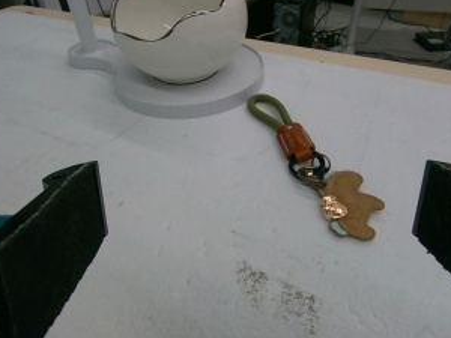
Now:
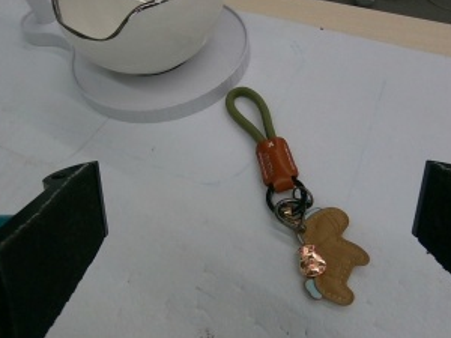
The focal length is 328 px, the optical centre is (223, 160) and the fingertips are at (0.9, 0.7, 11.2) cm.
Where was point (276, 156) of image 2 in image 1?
[295, 136]
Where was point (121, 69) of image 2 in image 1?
[160, 74]
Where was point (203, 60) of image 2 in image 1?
[227, 75]
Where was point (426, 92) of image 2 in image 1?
[412, 101]
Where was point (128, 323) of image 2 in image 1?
[169, 259]
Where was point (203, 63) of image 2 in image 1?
[227, 77]
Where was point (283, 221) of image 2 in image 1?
[305, 182]
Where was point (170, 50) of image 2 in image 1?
[202, 59]
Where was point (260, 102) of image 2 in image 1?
[277, 103]
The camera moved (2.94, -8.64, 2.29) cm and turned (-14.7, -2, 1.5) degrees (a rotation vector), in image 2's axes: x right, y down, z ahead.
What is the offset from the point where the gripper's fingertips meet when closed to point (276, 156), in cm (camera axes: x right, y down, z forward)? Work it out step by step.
Match in image 1: (295, 136)
Lens distortion: small
Without the rotation = (295, 136) rotated by (14.7, 2, -1.5) degrees = (310, 45)
Shift in y = 45 − 156 = -111 px
Pixels from centre = 45 − 160 = -115 px
Depth = (focal length × move down − pixels from centre × move ahead) / shift = (328 × (-8.64) − (-115) × 2.29) / (-111) = (-2833.92 − (-263.35)) / (-111) = -2570.57 / (-111) = 23.2 cm
Right of the camera = (x − centre x) × depth / focal length = (276 − 223) × 23.2 / 328 = 3.7 cm
Down from the camera = (y − centre y) × depth / focal length = (156 − 160) × 23.2 / 328 = -0.3 cm
Offset = (right, down, depth) − fingertips = (3.7, -0.3, 23.2) − (0.9, 0.7, 11.2) = (2.8, -1.0, 12.0) cm
Between the fingers? no
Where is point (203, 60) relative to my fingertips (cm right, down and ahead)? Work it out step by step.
Match in image 1: (227, 75)
Lens distortion: small
Without the rotation = (227, 75) rotated by (14.7, 2, -1.5) degrees = (236, -24)
Shift in y = -24 − 60 = -84 px
Pixels from centre = -24 − 160 = -184 px
Depth = (focal length × move down − pixels from centre × move ahead) / shift = (328 × (-8.64) − (-184) × 2.29) / (-84) = (-2833.92 − (-421.36)) / (-84) = -2412.56 / (-84) = 28.7 cm
Right of the camera = (x − centre x) × depth / focal length = (203 − 223) × 28.7 / 328 = -1.8 cm
Down from the camera = (y − centre y) × depth / focal length = (60 − 160) × 28.7 / 328 = -8.8 cm
Offset = (right, down, depth) − fingertips = (-1.8, -8.8, 28.7) − (0.9, 0.7, 11.2) = (-2.7, -9.5, 17.5) cm
Between the fingers? no
